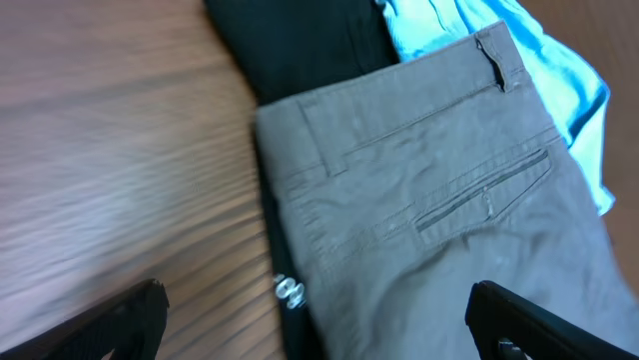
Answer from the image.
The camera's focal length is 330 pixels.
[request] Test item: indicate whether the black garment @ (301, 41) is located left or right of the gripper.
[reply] left
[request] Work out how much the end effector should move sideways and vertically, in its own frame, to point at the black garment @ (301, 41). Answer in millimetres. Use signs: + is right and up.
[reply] [-10, 65]
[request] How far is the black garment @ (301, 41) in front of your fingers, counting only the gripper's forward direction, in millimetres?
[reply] 137
